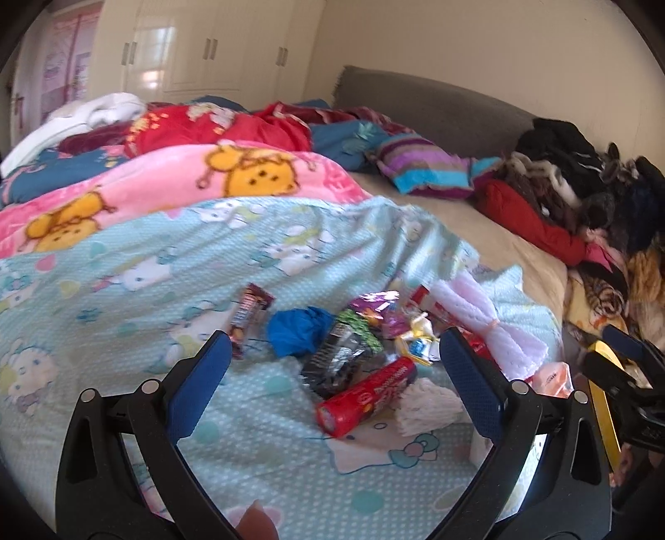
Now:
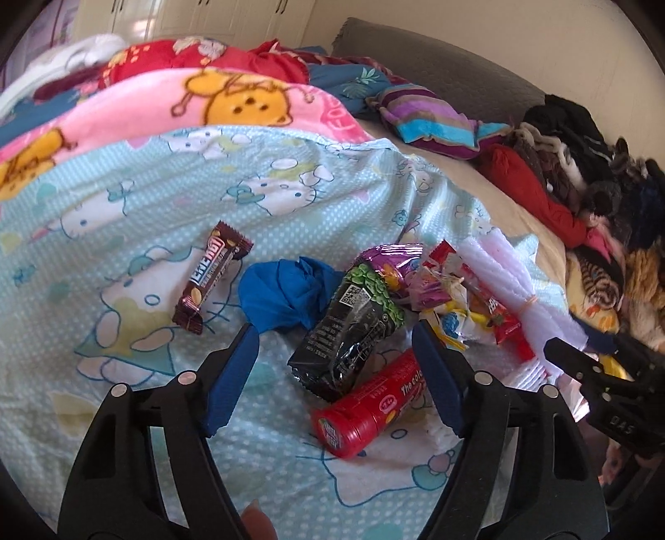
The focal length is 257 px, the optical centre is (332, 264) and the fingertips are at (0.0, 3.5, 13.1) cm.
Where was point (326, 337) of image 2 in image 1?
[323, 355]
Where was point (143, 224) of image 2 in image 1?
[189, 283]
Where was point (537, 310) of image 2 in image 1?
[497, 331]
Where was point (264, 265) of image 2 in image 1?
[283, 312]
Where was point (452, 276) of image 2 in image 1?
[421, 313]
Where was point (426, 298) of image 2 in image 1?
[396, 329]
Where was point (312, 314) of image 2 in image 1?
[315, 343]
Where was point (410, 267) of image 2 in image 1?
[389, 308]
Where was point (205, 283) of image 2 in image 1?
[244, 325]
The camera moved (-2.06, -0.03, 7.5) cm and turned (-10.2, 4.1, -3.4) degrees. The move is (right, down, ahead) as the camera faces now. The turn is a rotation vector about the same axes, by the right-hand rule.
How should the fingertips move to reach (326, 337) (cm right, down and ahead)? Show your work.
Same point in image 1: (323, 355)
Lens distortion: too large to triangulate
Depth by eye ~ 12.2 cm
Right of the camera = (x - centre x) * depth / focal length = (326 - 332) * 12.2 / 257 = -0.3 cm
Down from the camera = (y - centre y) * depth / focal length = (337 - 264) * 12.2 / 257 = 3.5 cm
Offset = (right, down, depth) - fingertips = (-0.3, 3.5, 12.2) - (0.0, 3.5, 13.1) = (-0.3, 0.0, -0.9) cm
Between the fingers? yes
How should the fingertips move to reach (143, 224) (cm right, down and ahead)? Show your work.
Same point in image 1: (189, 283)
Lens distortion: too large to triangulate
Depth by eye ~ 16.9 cm
Right of the camera ~ -15.7 cm
Down from the camera ~ -3.3 cm
Offset = (right, down, depth) - fingertips = (-15.7, -3.3, 16.9) - (0.0, 3.5, 13.1) = (-15.7, -6.8, 3.8) cm
Between the fingers? no
